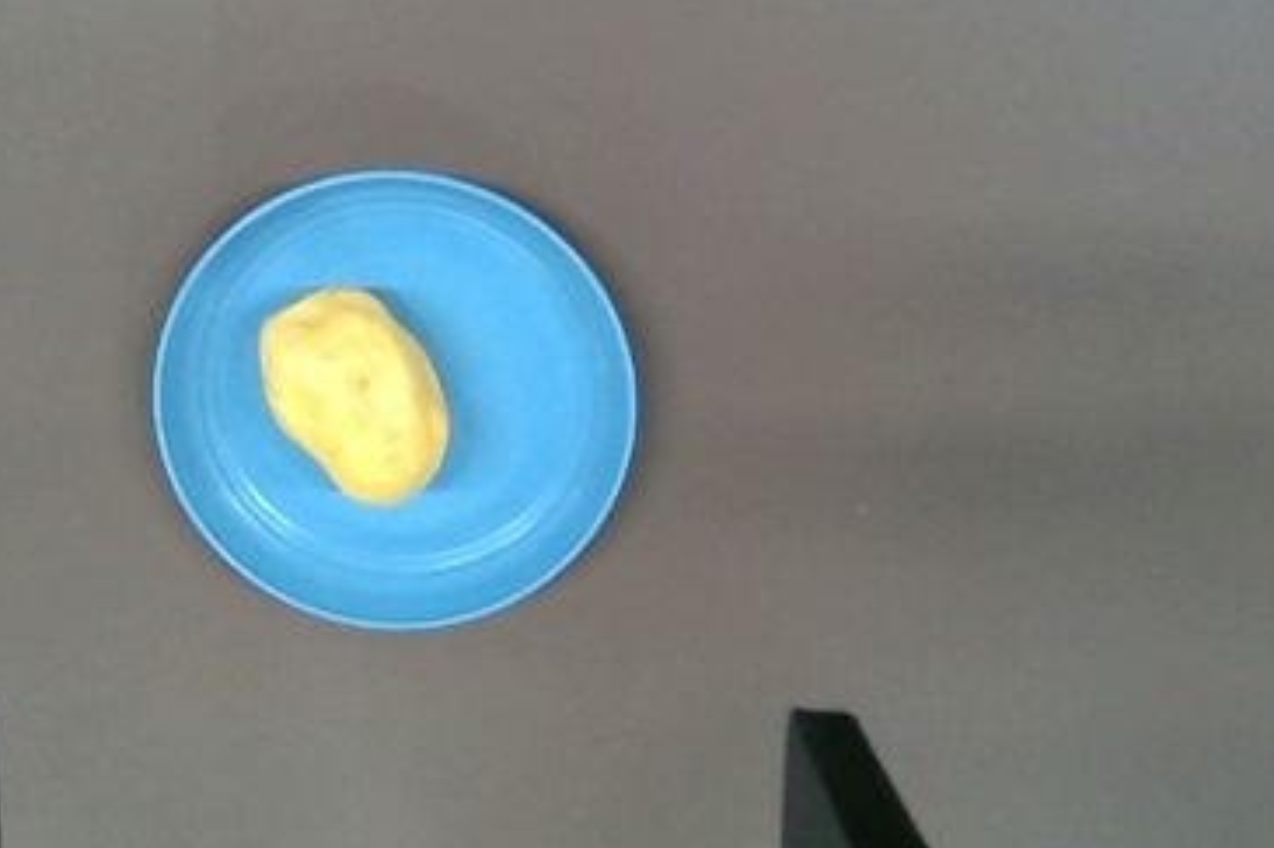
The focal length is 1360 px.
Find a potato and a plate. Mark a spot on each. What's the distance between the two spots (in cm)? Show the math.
Potato: at (354, 399), depth ≈ 51.7 cm
Plate: at (546, 420), depth ≈ 56.8 cm
Gap across the image ≈ 7.7 cm
Depth gap = 56.8 - 51.7 = 5.1 cm
Total distance = sqrt(gap across the image^2 + depth gap^2) = sqrt(7.7^2 + 5.1^2) = 9.2 cm
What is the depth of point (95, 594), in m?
0.602
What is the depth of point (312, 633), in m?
0.603
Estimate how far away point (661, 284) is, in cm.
56.4
